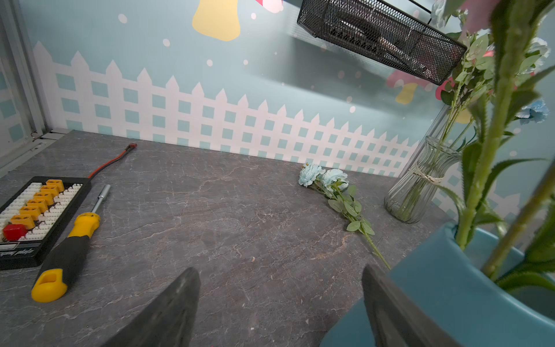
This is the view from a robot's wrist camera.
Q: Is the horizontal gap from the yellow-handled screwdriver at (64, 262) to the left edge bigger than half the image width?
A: no
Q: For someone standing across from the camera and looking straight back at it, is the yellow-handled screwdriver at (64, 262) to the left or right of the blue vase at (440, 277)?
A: right
